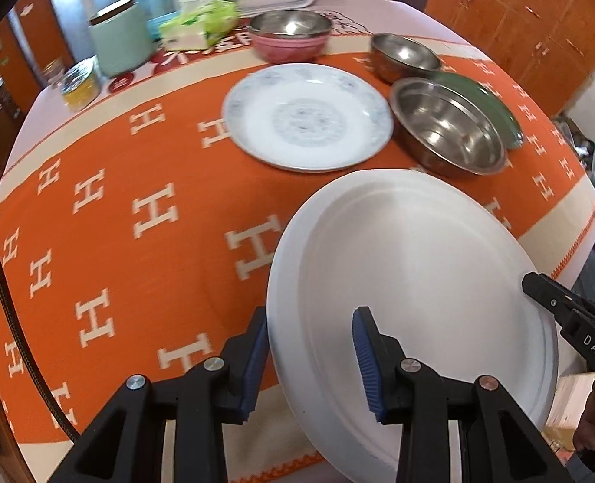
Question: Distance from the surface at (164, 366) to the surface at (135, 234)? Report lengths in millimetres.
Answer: Approx. 124 mm.

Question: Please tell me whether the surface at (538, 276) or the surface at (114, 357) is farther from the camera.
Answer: The surface at (114, 357).

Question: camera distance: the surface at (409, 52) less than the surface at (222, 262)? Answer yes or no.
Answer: No.

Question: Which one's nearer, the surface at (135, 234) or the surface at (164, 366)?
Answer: The surface at (164, 366).

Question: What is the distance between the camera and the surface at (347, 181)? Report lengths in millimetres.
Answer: Approx. 178 mm.

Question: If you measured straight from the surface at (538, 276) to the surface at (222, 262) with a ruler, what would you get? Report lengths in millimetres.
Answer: Approx. 262 mm.

